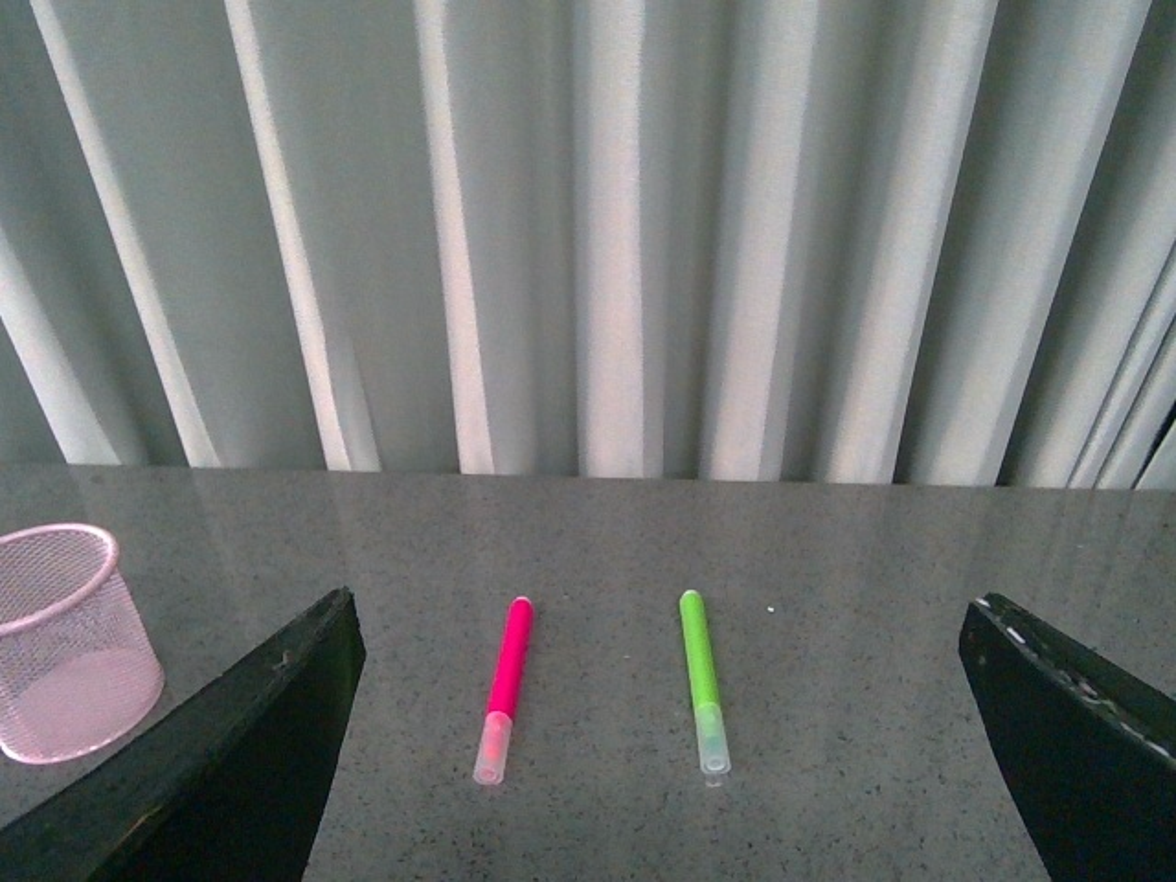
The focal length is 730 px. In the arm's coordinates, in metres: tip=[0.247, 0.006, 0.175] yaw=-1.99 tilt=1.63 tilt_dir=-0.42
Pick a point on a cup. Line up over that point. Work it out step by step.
Cup: pixel (68, 640)
Where the gripper would land: below the picture
Gap right in the picture ≈ -0.277 m
Gap up in the picture ≈ 0.202 m
Picture right, in the arm's axes = (cos(yaw), sin(yaw)) = (cos(-1.99), sin(-1.99)) = (-0.407, -0.913)
Picture up, in the arm's axes = (-sin(yaw), cos(yaw)) = (0.913, -0.407)
Move = gap right × picture right + gap up × picture up = -0.277 × (-0.407, -0.913) + 0.202 × (0.913, -0.407) = (0.297, 0.171) m
Goal = tip + move = (0.247, 0.006) + (0.297, 0.171) = (0.544, 0.177) m
Length of the move = √(0.297² + 0.171²) = 0.343 m
Already lined up (within 0.02 m)? 0.343 ≥ 0.02, so no
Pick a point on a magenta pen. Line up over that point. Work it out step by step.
Magenta pen: pixel (506, 686)
Where the gripper would land: below the picture
Gap right in the picture ≈ -0.066 m
Gap up in the picture ≈ 0.239 m
Picture right, in the arm's axes = (cos(yaw), sin(yaw)) = (cos(-1.99), sin(-1.99)) = (-0.407, -0.913)
Picture up, in the arm's axes = (-sin(yaw), cos(yaw)) = (0.913, -0.407)
Move = gap right × picture right + gap up × picture up = -0.066 × (-0.407, -0.913) + 0.239 × (0.913, -0.407) = (0.245, -0.037) m
Goal = tip + move = (0.247, 0.006) + (0.245, -0.037) = (0.492, -0.031) m
Length of the move = √(0.245² + (-0.037)²) = 0.248 m
Already lined up (within 0.02 m)? 0.248 ≥ 0.02, so no
